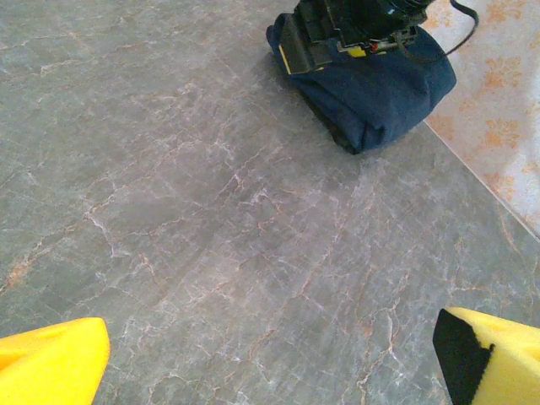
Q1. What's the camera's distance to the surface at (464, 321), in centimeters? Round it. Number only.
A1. 8

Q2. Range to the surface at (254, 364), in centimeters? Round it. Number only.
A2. 25

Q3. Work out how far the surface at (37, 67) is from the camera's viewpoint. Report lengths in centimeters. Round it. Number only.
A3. 32

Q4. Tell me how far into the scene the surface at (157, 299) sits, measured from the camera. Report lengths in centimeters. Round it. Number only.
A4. 25

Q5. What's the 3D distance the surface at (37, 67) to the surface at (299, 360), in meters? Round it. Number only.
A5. 0.37

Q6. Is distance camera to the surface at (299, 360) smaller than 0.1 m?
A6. No.

